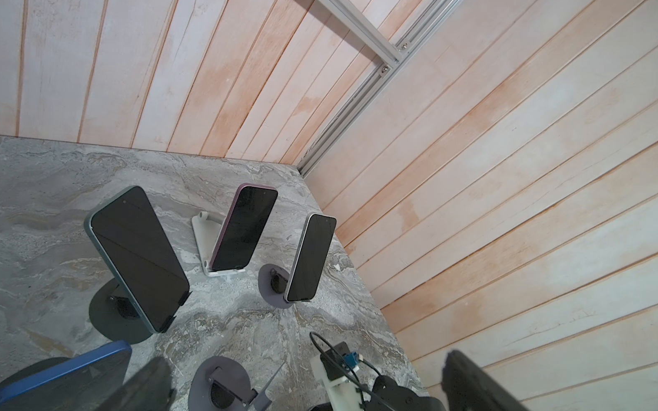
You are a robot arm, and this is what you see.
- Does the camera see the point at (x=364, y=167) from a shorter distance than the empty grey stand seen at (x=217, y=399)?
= no
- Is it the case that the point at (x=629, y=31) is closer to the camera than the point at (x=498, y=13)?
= yes
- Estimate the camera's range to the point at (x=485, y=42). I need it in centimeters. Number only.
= 62.9
